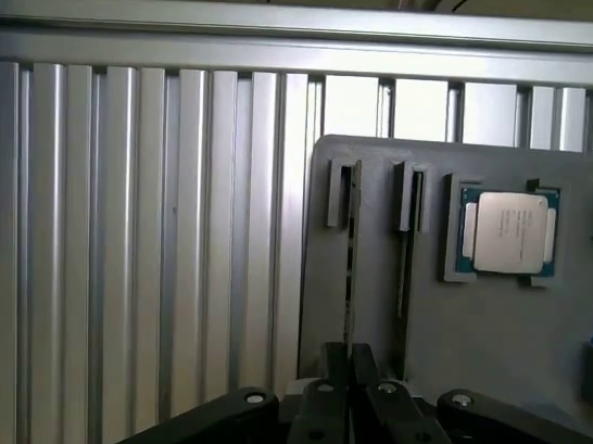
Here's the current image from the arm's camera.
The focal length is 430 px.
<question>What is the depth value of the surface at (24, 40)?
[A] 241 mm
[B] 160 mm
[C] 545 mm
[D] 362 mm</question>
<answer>A</answer>
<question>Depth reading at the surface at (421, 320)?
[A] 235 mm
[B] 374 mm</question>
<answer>A</answer>
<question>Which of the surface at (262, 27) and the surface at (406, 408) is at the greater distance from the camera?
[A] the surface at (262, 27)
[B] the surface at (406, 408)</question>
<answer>A</answer>
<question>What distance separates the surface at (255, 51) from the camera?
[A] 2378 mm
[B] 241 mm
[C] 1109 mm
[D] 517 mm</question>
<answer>B</answer>
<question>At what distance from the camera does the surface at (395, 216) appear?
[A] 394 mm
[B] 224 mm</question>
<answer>B</answer>
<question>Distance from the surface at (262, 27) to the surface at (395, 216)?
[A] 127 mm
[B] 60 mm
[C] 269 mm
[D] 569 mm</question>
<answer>A</answer>
